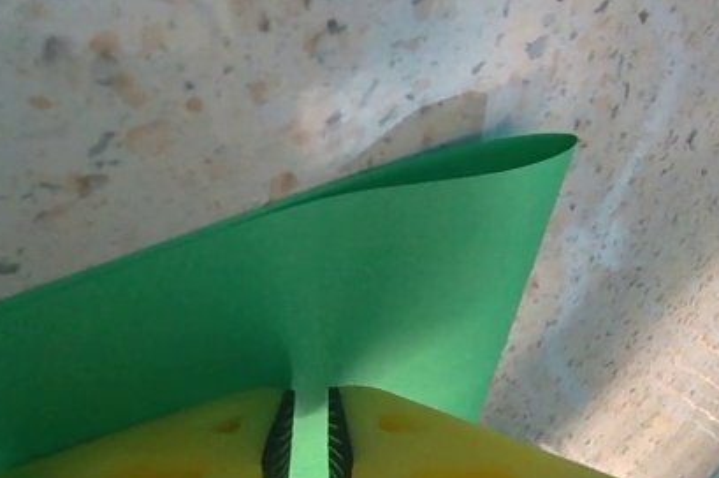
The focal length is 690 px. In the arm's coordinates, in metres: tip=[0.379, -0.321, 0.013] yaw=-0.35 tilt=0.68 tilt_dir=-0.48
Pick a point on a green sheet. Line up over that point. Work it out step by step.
Green sheet: pixel (385, 278)
Spot straight below the gripper: (304, 414)
Error right in the picture ≈ 0.013 m
Error up in the picture ≈ 0.017 m
Picture right, in the arm's axes = (cos(yaw), sin(yaw)) = (cos(-0.35), sin(-0.35)) = (0.939, -0.343)
Picture up, in the arm's axes = (-sin(yaw), cos(yaw)) = (0.343, 0.939)
Move = error right × picture right + error up × picture up = 0.013 × (0.939, -0.343) + 0.017 × (0.343, 0.939) = (0.018, 0.012) m
Goal = tip + move = (0.379, -0.321) + (0.018, 0.012) = (0.397, -0.309) m
Distance to move = √(0.018² + 0.012²) = 0.022 m
Lined up already (within 0.02 m)? 0.022 ≥ 0.02, so no
